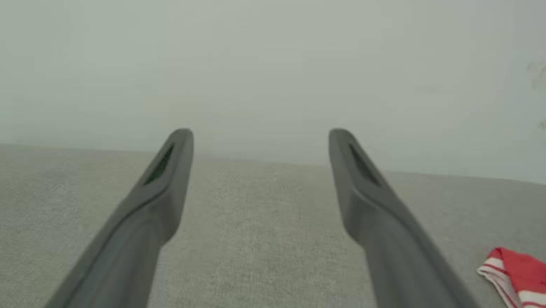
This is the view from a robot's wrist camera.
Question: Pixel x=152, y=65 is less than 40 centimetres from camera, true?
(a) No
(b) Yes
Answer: (a)

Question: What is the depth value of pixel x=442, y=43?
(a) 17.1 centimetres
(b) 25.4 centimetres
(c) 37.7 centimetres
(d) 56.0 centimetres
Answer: (d)

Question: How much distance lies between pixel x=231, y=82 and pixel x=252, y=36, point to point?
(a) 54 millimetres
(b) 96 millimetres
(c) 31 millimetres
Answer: (b)

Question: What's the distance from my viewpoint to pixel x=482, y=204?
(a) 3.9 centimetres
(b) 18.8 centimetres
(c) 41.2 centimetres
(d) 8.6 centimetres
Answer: (c)

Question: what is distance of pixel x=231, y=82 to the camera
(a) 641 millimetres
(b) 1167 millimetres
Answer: (a)

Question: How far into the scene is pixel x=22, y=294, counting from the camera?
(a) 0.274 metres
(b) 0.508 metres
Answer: (a)

